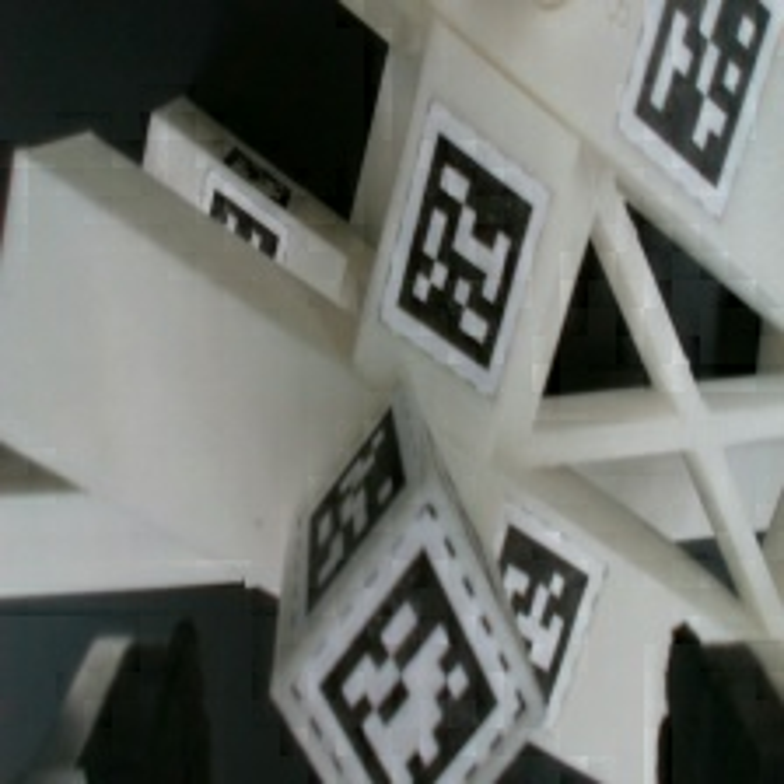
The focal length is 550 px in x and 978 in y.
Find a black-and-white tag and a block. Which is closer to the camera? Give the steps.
Black-and-white tag: at (463, 250), depth: about 10.5 cm
Block: at (400, 656), depth: about 8.2 cm
Depths: 8.2 < 10.5
Closer: block
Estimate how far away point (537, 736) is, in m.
0.126
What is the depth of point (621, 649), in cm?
12.4
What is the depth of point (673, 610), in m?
0.123
